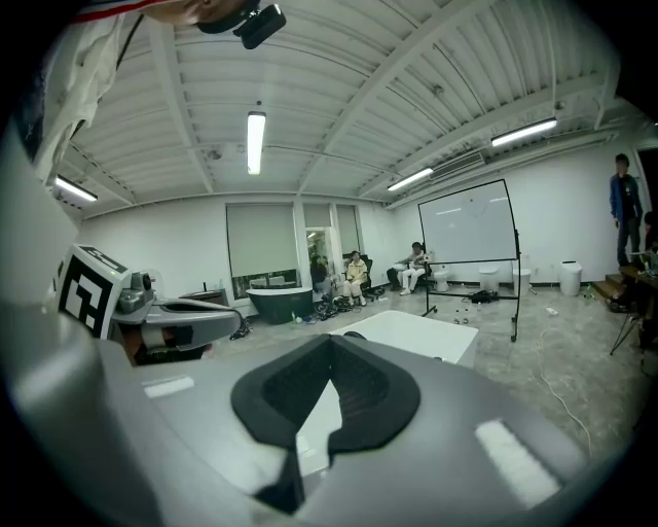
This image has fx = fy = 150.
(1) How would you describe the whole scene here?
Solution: A large white room with a beamed ceiling and strip lights is seen through a fisheye lens, with grey and black gripper parts filling the foreground. A dark green tub and a white tub-like object sit on the grey floor, and a whiteboard on a wheeled stand is further back. Two people are seated near the far wall, and another person stands at the right.
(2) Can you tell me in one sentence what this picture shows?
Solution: It is a wide fisheye view from a robot or gripper camera of a bright white room with a whiteboard on a stand, bathtubs, and several people around the edges.
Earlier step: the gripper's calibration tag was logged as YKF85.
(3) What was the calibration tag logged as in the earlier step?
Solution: YKF85
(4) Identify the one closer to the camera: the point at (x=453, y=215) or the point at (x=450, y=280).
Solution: the point at (x=453, y=215)
